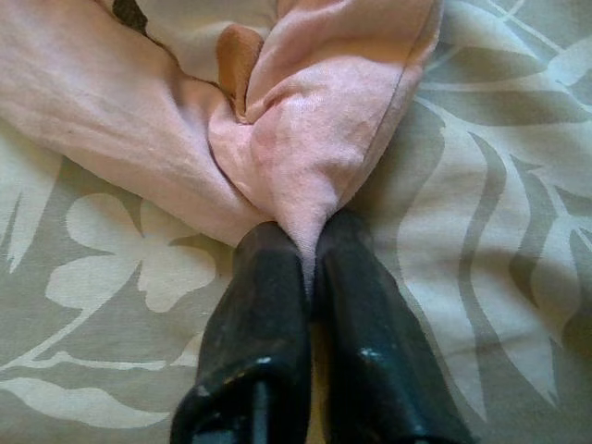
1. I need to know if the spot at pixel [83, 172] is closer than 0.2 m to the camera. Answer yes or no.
yes
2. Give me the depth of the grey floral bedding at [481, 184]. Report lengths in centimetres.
9.5 cm
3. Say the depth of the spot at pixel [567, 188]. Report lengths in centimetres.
9.4 cm
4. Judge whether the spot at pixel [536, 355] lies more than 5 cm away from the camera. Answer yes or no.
yes
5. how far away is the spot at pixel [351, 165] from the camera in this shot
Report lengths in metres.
0.091 m
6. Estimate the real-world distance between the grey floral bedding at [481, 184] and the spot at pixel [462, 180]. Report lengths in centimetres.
0.5 cm
